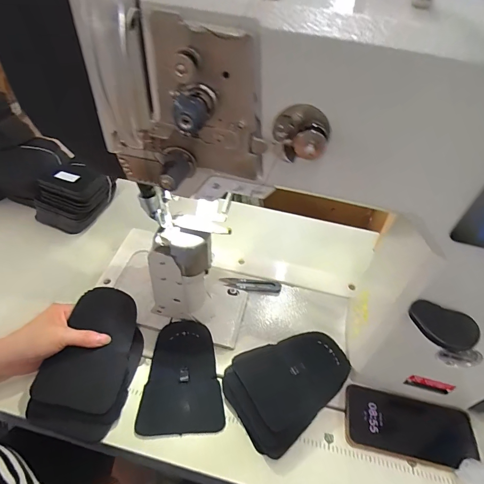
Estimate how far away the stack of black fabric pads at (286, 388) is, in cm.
45.8
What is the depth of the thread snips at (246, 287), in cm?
57.2
